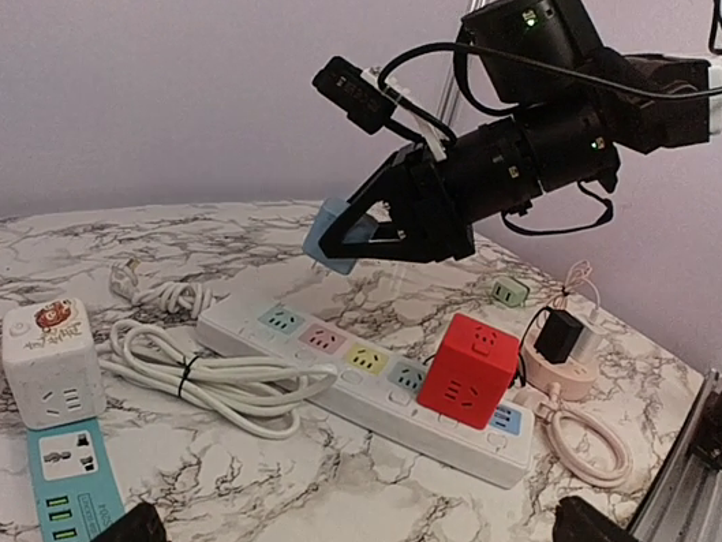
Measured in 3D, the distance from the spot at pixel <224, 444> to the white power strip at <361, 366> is 5.1 inches.
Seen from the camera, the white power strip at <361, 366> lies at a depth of 14.8 inches.
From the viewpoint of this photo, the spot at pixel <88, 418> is 9.5 inches away.
